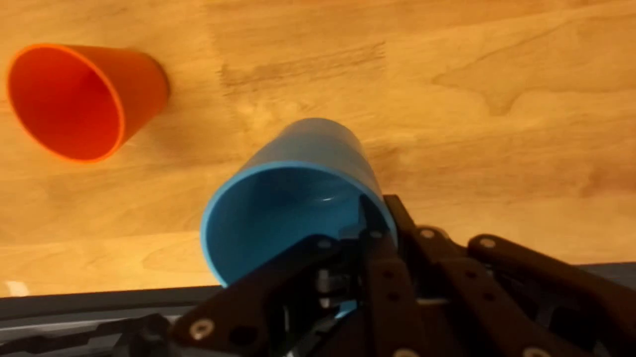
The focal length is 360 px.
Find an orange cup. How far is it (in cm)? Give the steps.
Location: (137, 82)
Opposite edges: (84, 162), (90, 46)
Size in pixels = √((90 - 84)² + (162 - 46)²) = 116 px
Actual size ≈ 8.0 cm
Distance = focal length × actual size / size in pixels = 360 × 8.0 / 116 = 24.8 cm
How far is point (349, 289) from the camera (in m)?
0.124
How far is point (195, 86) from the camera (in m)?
0.308
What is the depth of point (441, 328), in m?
0.087
